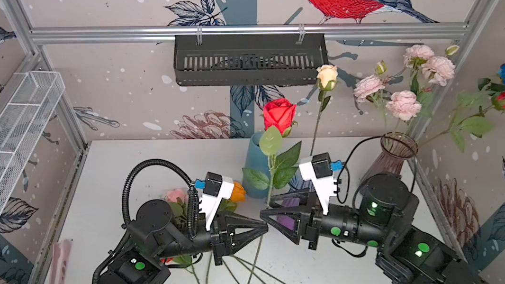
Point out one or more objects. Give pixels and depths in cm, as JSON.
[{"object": "red artificial rose", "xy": [469, 117], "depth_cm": 81.4}, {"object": "black hanging basket shelf", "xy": [235, 58], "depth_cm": 110.3}]
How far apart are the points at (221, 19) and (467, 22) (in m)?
0.68
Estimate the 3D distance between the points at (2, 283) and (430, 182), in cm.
131.7
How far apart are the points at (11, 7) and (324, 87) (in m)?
0.82
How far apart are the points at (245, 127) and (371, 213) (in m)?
0.80
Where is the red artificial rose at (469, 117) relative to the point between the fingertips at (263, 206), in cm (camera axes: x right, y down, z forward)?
50.7, -18.9, 20.2
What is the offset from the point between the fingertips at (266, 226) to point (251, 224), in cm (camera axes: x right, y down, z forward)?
-2.7, -0.7, -1.4
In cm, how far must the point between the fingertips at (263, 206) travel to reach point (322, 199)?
10.9
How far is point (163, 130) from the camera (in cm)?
127.6
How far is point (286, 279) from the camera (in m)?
0.92
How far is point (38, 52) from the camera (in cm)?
98.6
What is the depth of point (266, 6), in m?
0.95
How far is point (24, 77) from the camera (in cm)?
91.2
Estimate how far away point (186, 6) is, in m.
0.94
